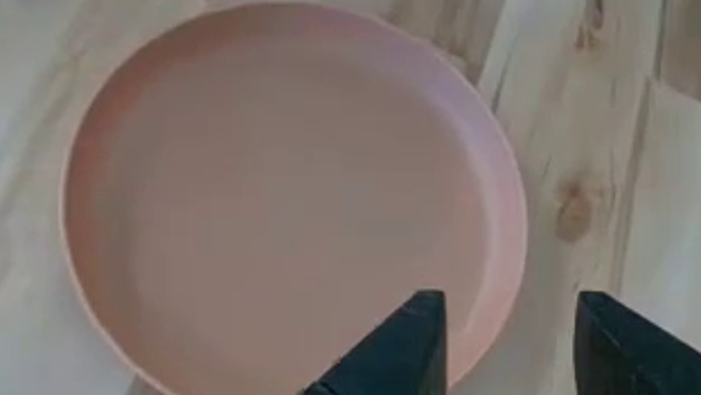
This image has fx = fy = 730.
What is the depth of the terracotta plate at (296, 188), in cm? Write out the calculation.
Real size ≈ 18.9 cm
Edges: (68, 253), (511, 160)
Size in pixels = √((511 − 68)² + (253 − 160)²) = 453 px
Depth = focal length × real size ÷ size in pixels = 730 × 18.9 ÷ 453 = 30.5 cm
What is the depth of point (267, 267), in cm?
30.0
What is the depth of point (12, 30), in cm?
30.1
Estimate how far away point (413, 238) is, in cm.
32.7
